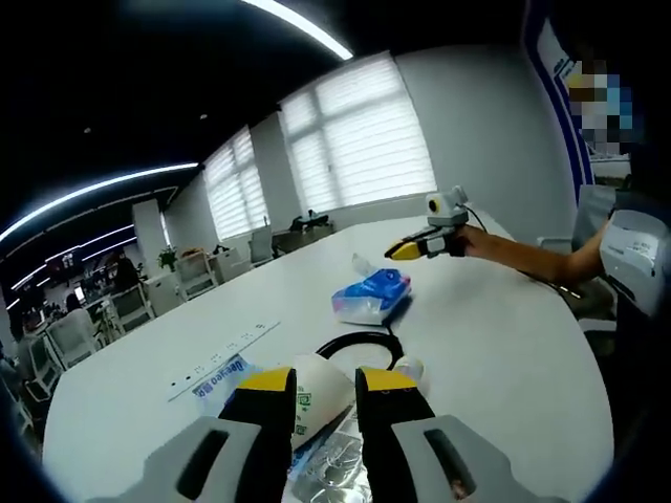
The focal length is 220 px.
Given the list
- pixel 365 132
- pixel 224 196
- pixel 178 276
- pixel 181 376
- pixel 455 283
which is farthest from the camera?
pixel 224 196

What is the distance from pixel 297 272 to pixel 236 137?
11.207ft

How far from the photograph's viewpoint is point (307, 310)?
1.618 ft

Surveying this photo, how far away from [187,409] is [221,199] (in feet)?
13.724

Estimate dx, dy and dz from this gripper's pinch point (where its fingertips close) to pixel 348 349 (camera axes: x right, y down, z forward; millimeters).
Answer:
(30, 78, 200)

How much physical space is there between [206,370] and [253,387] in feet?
1.106

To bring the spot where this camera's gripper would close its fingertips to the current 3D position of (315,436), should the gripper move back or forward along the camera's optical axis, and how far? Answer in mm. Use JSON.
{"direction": "forward", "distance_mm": 31}

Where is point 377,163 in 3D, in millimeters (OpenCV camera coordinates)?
(503, -1085, 2161)

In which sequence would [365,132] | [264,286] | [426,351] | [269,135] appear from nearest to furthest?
1. [426,351]
2. [264,286]
3. [365,132]
4. [269,135]

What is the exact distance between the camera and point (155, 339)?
491 millimetres

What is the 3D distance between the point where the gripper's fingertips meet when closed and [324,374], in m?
0.064

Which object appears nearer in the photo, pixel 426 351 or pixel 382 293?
pixel 426 351

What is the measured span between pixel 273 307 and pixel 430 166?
6.804 ft

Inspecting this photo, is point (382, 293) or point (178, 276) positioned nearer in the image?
point (382, 293)

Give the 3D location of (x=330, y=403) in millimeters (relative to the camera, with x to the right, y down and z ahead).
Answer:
(0, 116, 161)

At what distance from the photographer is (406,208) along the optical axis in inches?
84.59

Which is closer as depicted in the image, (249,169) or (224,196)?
(249,169)

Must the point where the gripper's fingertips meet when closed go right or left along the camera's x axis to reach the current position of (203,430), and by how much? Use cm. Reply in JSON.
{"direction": "left", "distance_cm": 3.9}

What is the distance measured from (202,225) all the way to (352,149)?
3.675 metres

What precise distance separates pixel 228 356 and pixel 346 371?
0.762ft

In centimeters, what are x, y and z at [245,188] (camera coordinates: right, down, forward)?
(-137.9, -125.8, 326.9)

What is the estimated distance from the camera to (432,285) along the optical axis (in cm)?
45.5

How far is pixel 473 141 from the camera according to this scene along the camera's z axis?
1.528m

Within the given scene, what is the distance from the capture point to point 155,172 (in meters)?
2.789

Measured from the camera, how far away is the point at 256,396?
7.8 cm

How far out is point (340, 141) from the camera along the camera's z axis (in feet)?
7.459

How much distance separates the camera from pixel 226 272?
289.0 cm
